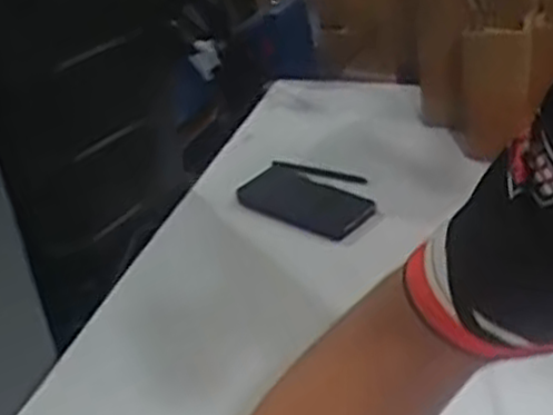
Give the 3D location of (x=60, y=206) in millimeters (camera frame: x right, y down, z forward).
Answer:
(-240, -1, 961)

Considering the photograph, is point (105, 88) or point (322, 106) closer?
point (105, 88)

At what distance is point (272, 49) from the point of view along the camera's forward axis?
1354 millimetres

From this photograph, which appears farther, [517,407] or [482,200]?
[517,407]

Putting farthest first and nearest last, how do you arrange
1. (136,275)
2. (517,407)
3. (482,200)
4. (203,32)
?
(203,32) > (136,275) > (517,407) > (482,200)

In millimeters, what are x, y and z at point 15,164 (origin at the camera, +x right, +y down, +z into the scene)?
(-263, -44, 873)

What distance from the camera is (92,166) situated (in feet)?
3.214

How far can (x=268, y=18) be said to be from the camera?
4.435 ft

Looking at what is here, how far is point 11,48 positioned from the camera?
2.768ft

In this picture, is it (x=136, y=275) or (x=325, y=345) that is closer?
(x=325, y=345)

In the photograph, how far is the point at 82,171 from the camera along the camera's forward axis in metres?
0.964

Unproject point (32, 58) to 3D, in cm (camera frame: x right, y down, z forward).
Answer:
(-24.4, -15.0, 86.8)

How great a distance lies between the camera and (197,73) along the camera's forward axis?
140.6 centimetres

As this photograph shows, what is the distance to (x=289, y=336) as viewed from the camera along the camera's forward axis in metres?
0.891

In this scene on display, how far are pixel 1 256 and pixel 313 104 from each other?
2.205ft

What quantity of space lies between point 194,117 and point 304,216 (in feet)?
1.516

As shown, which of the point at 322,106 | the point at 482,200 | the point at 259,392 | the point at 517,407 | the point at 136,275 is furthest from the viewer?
the point at 322,106

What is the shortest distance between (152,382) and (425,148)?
1.591 ft

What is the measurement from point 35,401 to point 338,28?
3.436 feet

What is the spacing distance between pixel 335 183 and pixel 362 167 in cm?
19.2

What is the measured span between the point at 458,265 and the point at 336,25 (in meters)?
1.254

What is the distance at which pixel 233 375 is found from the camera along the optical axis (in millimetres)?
844

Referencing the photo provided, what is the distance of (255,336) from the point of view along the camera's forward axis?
0.883 metres
